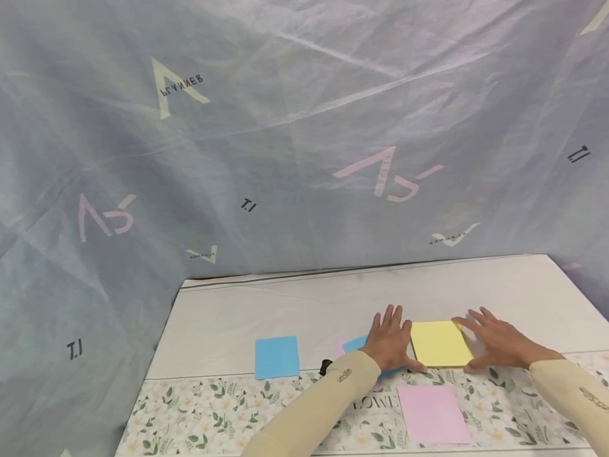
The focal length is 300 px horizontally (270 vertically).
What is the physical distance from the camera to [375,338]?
0.602 meters

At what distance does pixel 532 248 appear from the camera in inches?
31.74

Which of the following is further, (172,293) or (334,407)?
(172,293)

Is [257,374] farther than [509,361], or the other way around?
[257,374]

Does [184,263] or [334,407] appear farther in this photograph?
[184,263]

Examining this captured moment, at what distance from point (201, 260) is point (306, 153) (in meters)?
0.506

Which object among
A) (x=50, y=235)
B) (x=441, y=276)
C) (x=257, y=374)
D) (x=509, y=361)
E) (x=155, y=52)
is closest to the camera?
(x=155, y=52)

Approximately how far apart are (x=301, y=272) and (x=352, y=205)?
0.334 metres

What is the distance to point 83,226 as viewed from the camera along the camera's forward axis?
53.7 cm

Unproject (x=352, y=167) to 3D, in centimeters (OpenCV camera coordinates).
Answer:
(8.4, -12.0, 54.3)

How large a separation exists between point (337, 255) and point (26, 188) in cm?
63.9

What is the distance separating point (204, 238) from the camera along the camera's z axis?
0.758 metres

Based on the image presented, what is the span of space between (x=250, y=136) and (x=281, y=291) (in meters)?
0.492

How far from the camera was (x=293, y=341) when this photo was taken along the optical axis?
27.55 inches

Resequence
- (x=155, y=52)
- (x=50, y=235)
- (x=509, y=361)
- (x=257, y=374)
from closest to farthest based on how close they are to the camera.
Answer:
(x=155, y=52)
(x=50, y=235)
(x=509, y=361)
(x=257, y=374)

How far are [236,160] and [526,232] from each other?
2.270 ft

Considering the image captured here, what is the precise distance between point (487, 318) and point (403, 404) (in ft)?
0.848

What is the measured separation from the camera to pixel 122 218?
65.6 cm

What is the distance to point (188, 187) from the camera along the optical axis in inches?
23.87

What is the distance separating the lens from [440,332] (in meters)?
0.957

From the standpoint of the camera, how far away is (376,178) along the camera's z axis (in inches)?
22.27

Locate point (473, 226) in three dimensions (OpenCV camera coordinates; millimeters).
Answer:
(390, -6, 732)

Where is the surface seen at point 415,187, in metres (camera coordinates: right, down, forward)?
(0.210, -0.086, 0.593)
